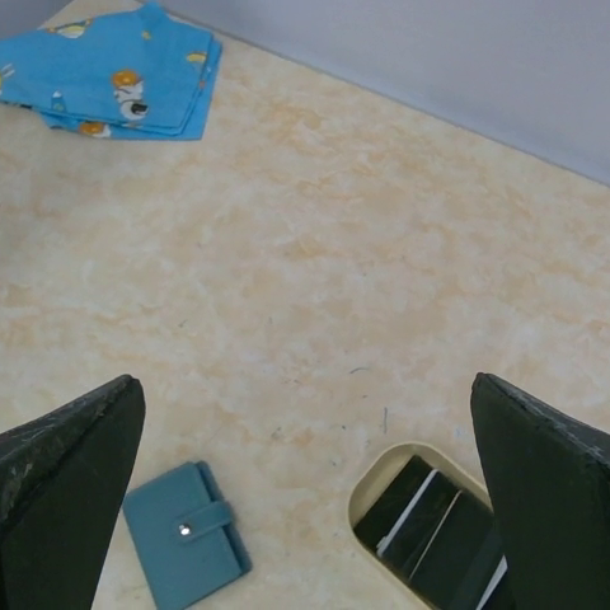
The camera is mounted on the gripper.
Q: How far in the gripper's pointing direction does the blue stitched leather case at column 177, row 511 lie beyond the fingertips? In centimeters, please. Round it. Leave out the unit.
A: 9
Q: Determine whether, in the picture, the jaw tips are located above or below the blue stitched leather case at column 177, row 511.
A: above
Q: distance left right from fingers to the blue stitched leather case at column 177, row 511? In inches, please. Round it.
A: 5 to the left
